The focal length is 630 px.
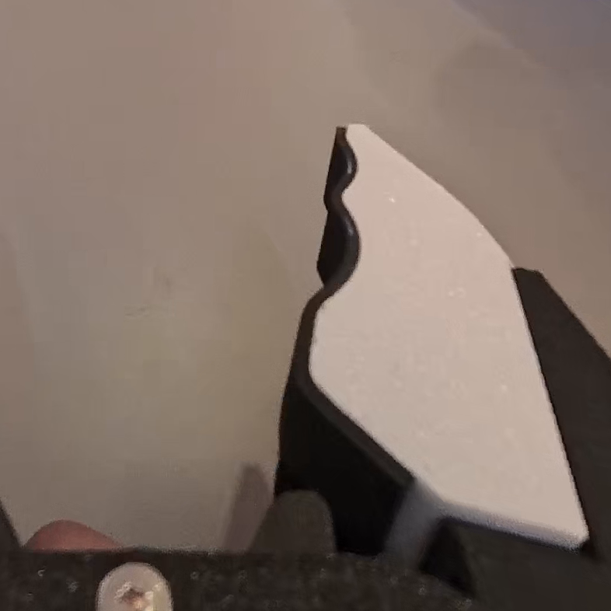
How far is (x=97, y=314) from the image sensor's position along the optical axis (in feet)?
0.67

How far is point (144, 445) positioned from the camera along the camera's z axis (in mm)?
189

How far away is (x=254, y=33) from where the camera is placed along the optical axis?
30.1 cm

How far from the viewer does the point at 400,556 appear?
0.250 feet

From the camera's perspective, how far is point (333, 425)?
75 millimetres

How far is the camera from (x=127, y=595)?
0.06 meters

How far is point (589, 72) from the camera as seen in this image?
0.34 meters

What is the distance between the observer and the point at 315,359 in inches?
3.13
